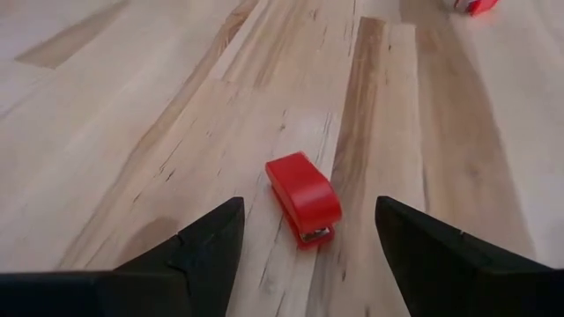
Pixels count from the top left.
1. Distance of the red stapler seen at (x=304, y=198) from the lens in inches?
4.1
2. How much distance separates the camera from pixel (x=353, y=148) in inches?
5.9
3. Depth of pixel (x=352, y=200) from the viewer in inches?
5.1
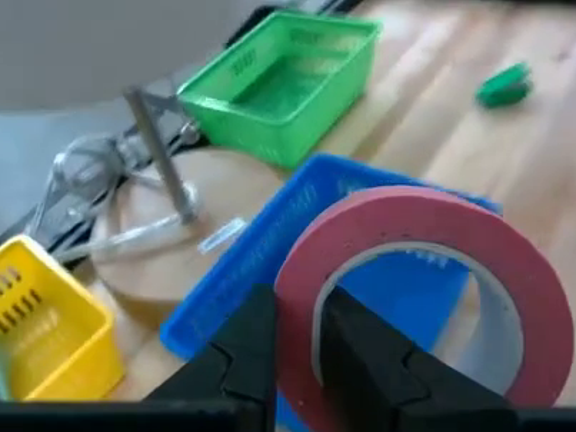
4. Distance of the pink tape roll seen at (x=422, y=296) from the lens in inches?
10.9
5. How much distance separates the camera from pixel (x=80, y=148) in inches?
13.2
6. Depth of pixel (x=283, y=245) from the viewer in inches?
10.9
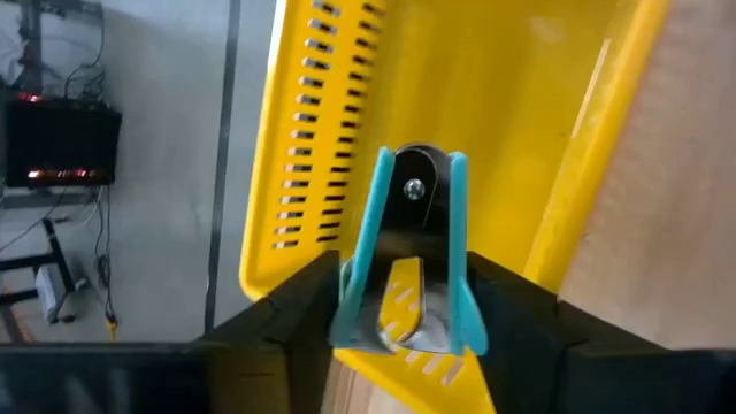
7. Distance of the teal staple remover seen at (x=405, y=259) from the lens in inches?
3.4
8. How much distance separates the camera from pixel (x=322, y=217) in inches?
6.8
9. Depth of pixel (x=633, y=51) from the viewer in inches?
3.3
